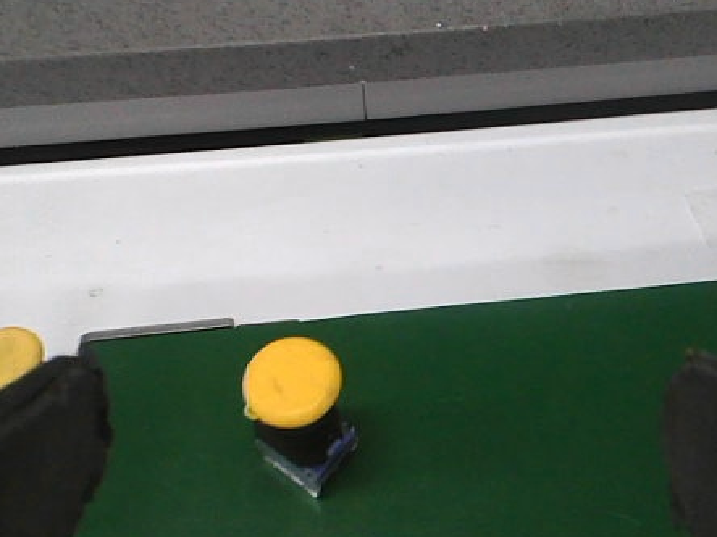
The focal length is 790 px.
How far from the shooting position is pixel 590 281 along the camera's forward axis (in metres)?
0.489

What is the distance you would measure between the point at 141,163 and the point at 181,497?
11.12 inches

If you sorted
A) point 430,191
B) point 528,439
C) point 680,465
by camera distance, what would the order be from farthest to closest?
point 430,191
point 528,439
point 680,465

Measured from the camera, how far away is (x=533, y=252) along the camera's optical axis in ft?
1.654

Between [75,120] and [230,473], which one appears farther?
[75,120]

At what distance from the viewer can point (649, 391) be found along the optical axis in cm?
37.2

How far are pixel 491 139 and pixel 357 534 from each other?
1.035ft

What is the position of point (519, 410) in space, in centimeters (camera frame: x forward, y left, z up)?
(37.1, -7.5, -6.6)

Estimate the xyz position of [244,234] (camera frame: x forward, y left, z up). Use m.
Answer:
(0.527, 0.075, 0.023)

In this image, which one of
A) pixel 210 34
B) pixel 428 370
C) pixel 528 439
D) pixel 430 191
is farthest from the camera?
pixel 430 191

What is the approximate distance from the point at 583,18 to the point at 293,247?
0.775ft

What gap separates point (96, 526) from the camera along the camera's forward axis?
1.169ft

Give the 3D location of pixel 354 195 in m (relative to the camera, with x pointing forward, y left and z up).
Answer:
(0.540, 0.003, 0.050)

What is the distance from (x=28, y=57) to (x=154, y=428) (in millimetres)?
260

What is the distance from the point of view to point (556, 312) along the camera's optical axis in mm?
398

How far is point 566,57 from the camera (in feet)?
1.687

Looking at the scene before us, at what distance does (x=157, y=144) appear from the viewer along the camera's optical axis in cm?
57.8

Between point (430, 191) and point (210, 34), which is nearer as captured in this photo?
point (210, 34)

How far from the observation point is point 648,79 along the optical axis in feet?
1.803

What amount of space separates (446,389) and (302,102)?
258 millimetres

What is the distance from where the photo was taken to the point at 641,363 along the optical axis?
380mm

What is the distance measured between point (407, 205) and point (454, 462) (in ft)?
0.711

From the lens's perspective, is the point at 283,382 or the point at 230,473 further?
the point at 230,473
